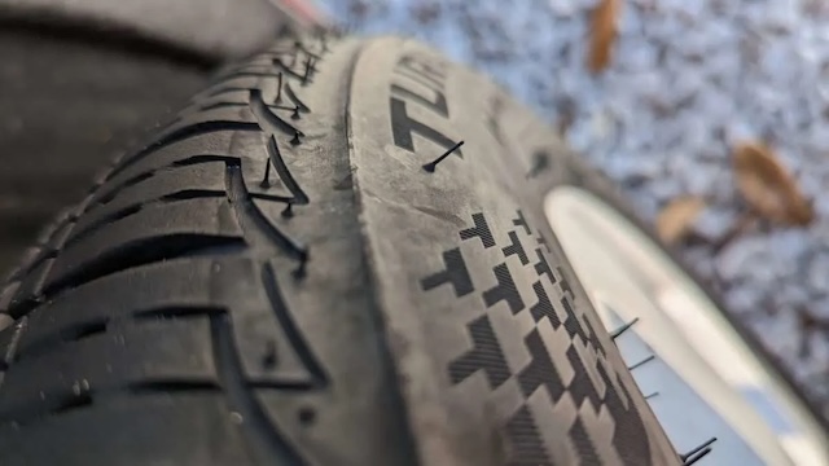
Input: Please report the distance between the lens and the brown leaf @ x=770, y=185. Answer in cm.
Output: 63 cm or so.
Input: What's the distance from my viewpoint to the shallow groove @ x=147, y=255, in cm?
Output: Looks like 30 cm.
